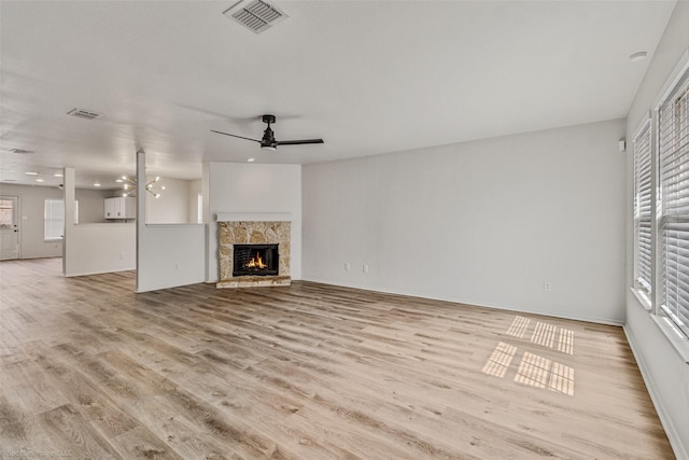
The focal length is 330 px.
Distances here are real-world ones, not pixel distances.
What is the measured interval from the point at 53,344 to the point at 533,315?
18.8ft

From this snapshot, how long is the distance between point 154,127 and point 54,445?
3.67m

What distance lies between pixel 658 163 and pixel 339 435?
2.96 meters

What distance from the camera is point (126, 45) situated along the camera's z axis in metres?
2.34

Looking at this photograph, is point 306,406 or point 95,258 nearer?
point 306,406

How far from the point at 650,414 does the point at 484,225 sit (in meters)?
3.04

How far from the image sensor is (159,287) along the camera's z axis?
627 centimetres

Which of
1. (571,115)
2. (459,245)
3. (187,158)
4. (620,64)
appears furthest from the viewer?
(187,158)

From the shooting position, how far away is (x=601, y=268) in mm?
4105

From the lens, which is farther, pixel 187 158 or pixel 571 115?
pixel 187 158

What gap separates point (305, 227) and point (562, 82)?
206 inches

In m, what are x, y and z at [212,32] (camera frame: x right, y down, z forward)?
(-0.88, -1.31, 2.19)

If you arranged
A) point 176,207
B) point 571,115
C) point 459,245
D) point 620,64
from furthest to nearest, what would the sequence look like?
point 176,207
point 459,245
point 571,115
point 620,64

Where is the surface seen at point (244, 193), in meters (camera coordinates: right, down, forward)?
(-2.12, -0.78, 7.00)

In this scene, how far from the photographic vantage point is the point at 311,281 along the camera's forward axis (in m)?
7.01

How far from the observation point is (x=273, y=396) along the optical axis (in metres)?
2.45

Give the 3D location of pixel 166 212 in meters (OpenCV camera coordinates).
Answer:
(-5.39, -0.52, 9.95)

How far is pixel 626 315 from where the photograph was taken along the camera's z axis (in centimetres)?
394

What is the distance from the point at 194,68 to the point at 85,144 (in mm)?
4010

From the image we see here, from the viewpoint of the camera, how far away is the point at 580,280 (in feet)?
13.9

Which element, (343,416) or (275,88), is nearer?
(343,416)

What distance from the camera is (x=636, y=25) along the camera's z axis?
2.12 meters

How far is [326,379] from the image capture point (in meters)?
2.71
